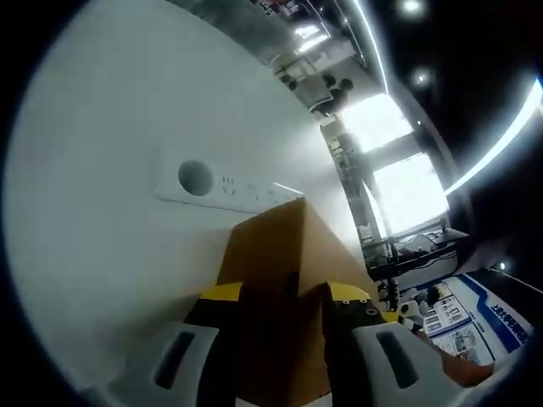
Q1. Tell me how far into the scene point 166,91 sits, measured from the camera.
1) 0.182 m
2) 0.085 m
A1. 1)

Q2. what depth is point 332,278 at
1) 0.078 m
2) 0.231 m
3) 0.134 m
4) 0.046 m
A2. 3)

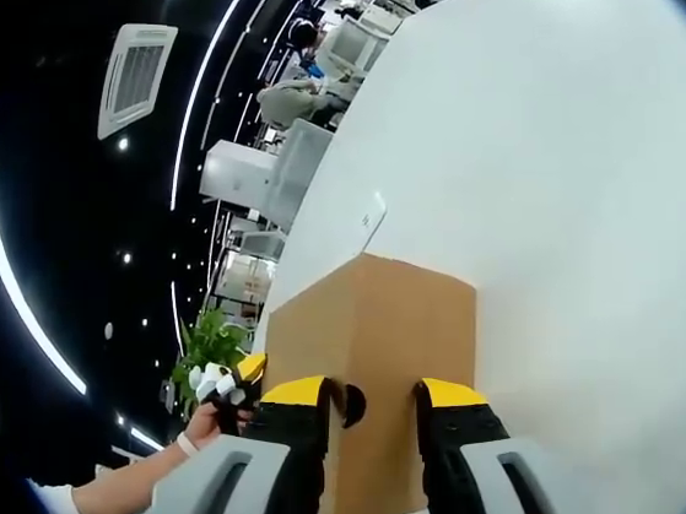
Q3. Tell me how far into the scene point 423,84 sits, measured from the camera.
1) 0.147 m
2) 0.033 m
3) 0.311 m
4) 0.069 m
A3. 3)

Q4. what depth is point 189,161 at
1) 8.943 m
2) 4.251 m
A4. 2)

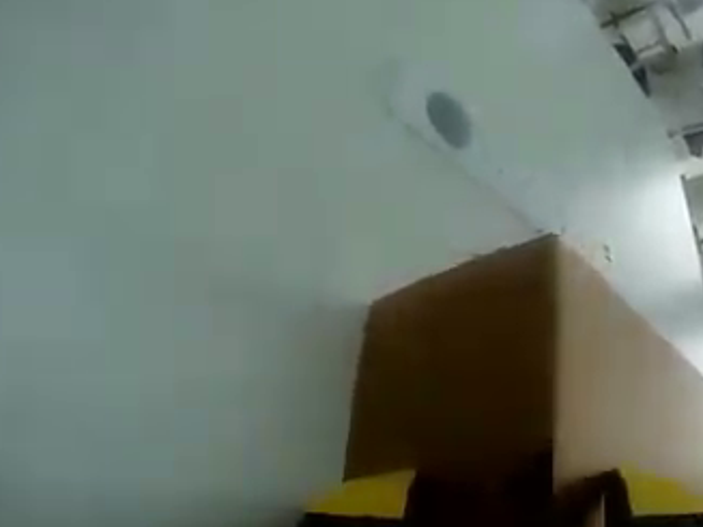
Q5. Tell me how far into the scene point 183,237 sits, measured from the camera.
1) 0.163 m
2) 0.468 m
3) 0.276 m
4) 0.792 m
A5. 1)

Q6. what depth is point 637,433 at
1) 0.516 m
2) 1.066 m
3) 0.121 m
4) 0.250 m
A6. 3)

